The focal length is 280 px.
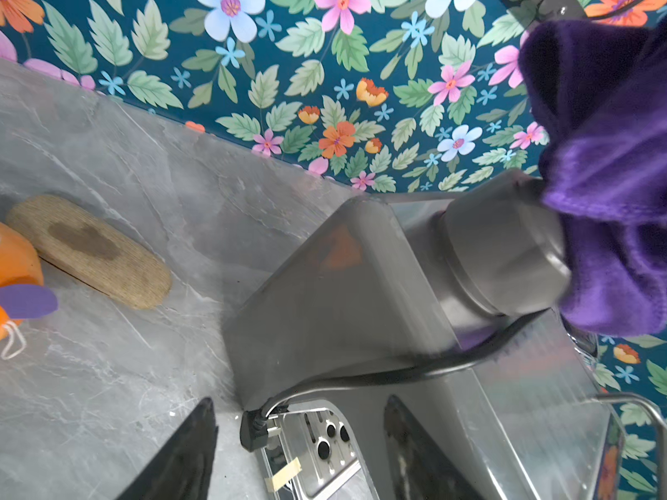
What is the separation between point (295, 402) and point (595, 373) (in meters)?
0.810

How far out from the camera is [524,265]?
14.5 centimetres

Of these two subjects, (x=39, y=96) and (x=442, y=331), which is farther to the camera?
(x=39, y=96)

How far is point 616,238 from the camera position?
13.9 centimetres

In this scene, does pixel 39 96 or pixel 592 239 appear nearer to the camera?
pixel 592 239

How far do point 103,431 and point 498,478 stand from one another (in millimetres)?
311

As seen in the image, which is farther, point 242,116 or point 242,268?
point 242,116

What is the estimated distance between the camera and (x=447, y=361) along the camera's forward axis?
133 mm

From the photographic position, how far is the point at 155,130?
0.409 meters

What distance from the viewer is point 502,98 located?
0.555m

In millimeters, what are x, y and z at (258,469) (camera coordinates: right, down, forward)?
(-84, 227, 300)

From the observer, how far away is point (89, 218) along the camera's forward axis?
0.275 metres

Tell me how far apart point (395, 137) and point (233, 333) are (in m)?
0.473

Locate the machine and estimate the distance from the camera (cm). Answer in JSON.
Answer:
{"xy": [352, 303], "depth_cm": 16.5}

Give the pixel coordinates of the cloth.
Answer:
(633, 173)

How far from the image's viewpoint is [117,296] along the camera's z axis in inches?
10.45

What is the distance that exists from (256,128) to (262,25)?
0.153 metres

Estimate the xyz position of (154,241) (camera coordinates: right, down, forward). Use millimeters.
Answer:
(-230, -10, 338)

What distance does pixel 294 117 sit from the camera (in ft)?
1.639
